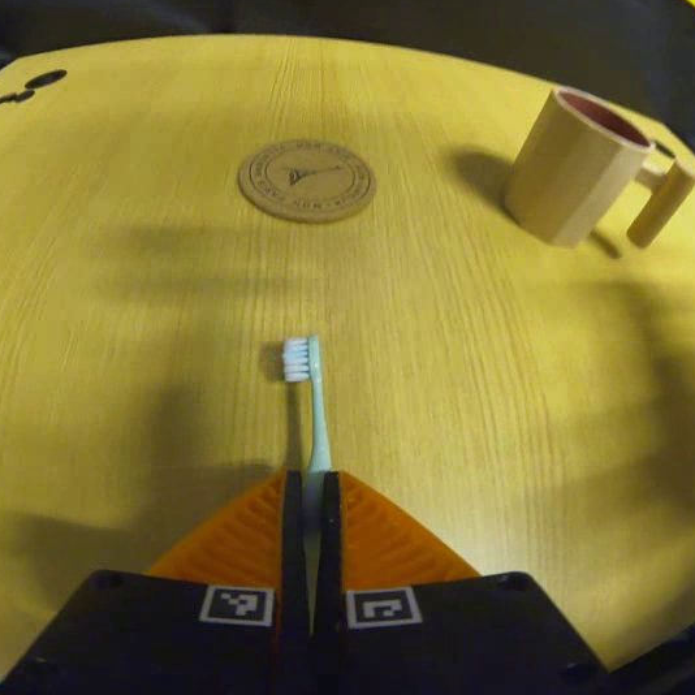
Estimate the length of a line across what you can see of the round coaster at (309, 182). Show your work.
True size ~ 9.5 cm
Edge pixels: (238, 180), (374, 180)
Size in the image = 374 - 238 = 136 px
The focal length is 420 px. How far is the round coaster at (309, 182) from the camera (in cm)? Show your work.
Depth = focal length * true size / size in the image = 420 * 9.5 / 136 = 29.3 cm
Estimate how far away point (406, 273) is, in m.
0.240
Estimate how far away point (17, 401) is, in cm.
16.9
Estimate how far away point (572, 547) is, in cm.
14.0
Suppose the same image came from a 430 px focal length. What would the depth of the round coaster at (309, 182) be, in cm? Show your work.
Depth = focal length * true size / size in the image = 430 * 9.5 / 136 = 30.0 cm
